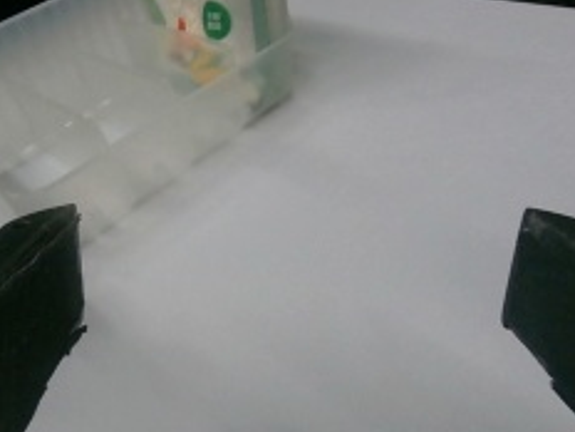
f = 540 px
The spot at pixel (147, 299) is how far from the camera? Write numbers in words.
Two hundred seventy-three millimetres

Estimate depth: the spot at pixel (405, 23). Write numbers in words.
Four hundred sixty-seven millimetres

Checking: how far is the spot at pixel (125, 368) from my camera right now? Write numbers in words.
Two hundred forty-four millimetres

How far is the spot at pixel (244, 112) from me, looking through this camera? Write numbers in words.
Three hundred sixty-six millimetres

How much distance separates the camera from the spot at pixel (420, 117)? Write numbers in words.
Three hundred sixty-two millimetres

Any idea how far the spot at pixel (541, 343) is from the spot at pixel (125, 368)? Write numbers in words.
One hundred ninety-nine millimetres

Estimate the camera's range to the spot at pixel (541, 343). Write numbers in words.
Ninety millimetres

